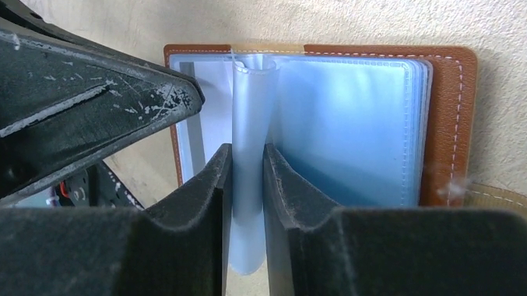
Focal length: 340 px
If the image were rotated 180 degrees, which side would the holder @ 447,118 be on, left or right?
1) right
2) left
2)

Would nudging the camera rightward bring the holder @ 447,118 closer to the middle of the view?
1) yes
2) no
1)

